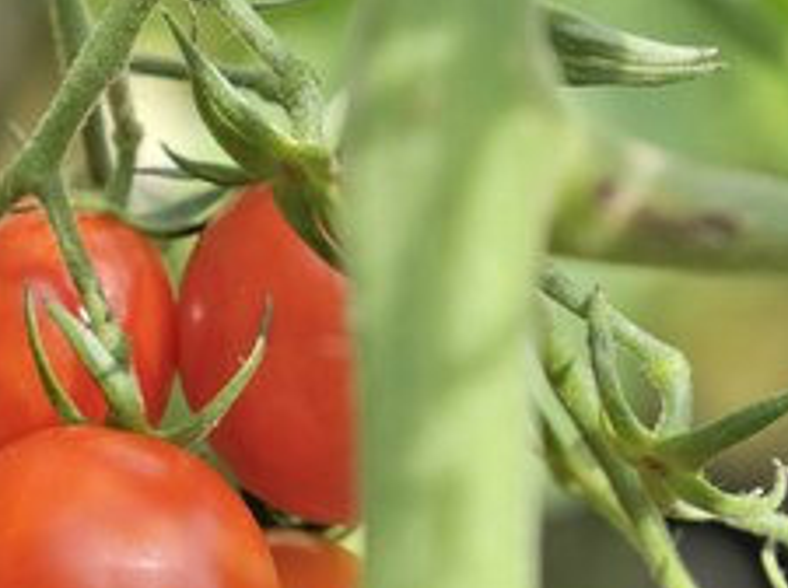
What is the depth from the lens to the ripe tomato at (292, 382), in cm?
45.3
